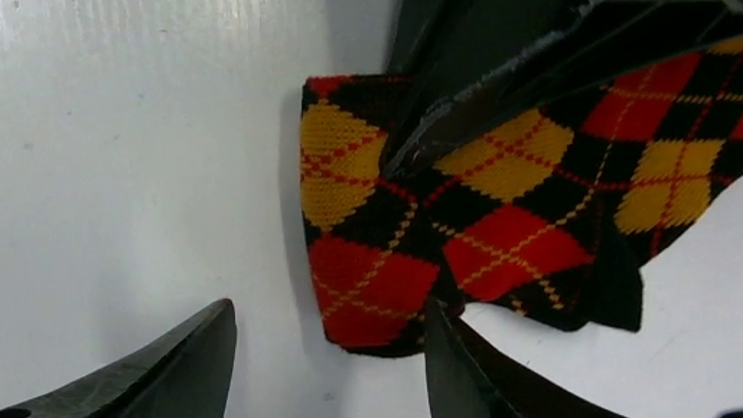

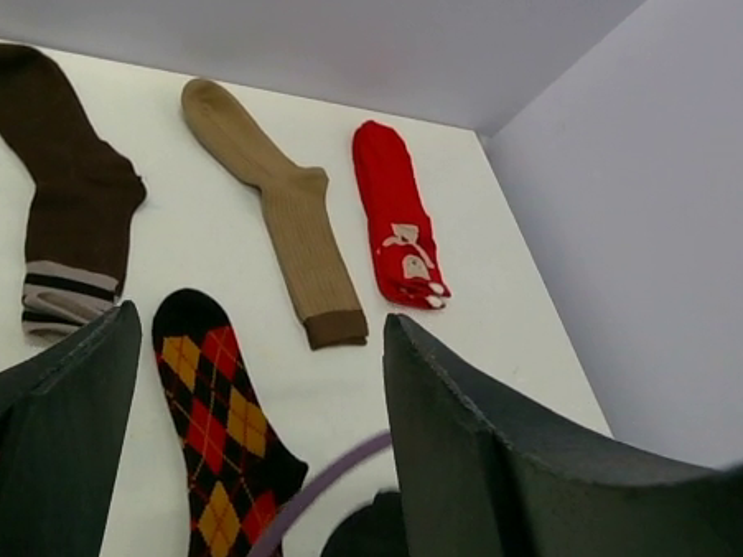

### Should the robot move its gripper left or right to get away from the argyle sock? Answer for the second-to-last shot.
left

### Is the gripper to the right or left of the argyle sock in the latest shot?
right

